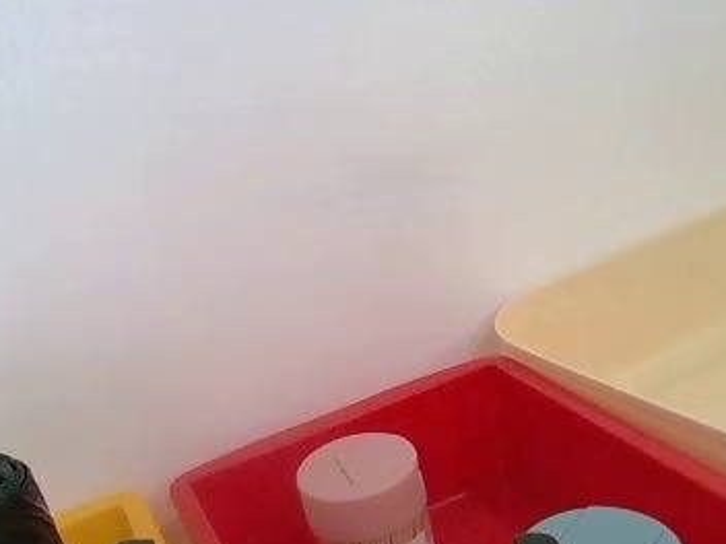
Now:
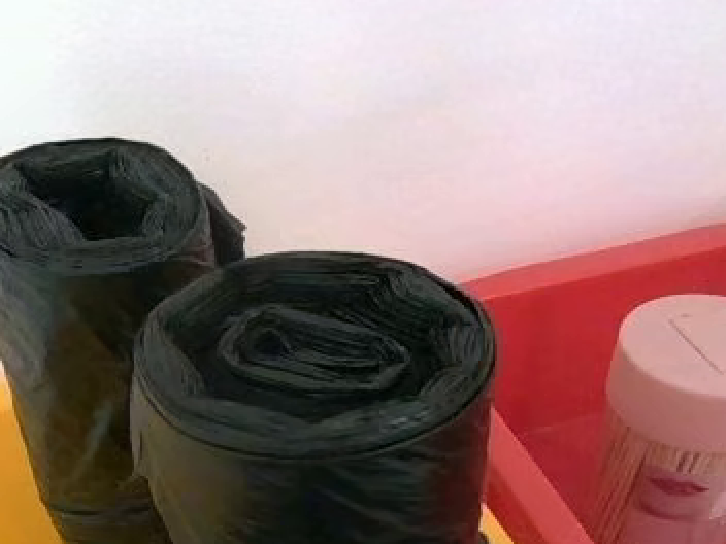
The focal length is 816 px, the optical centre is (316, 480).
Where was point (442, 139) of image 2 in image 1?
[194, 360]
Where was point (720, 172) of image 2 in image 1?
[430, 339]
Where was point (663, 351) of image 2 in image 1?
[322, 478]
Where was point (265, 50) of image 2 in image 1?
[45, 331]
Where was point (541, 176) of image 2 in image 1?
[282, 370]
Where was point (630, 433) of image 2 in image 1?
[320, 538]
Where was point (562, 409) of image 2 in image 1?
hidden
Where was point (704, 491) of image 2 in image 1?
out of view
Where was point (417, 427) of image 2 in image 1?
out of view
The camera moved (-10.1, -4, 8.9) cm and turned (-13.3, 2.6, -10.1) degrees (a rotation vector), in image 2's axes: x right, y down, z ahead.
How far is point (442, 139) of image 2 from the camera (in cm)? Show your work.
In image 1: (194, 360)
Lens distortion: small
With the camera's turn undone = (194, 360) rotated by (13.3, -2.6, 10.1) degrees = (189, 130)
Shift in x = 189 − 442 = -253 px
Pixels from centre = 189 − 316 = -127 px
Depth = (focal length × move right − pixels from centre × move ahead) / shift = (816 × (-10.1) − (-127) × 8.9) / (-253) = (-8241.6 − (-1130.3)) / (-253) = -7111.3 / (-253) = 28.1 cm
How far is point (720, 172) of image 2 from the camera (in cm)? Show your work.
In image 1: (430, 339)
Lens distortion: small
With the camera's turn undone = (430, 339) rotated by (13.3, -2.6, 10.1) degrees = (441, 156)
Shift in x = 441 − 720 = -279 px
Pixels from centre = 441 − 316 = 125 px
Depth = (focal length × move right − pixels from centre × move ahead) / shift = (816 × (-10.1) − 125 × 8.9) / (-279) = (-8241.6 − 1112.5) / (-279) = -9354.1 / (-279) = 33.5 cm
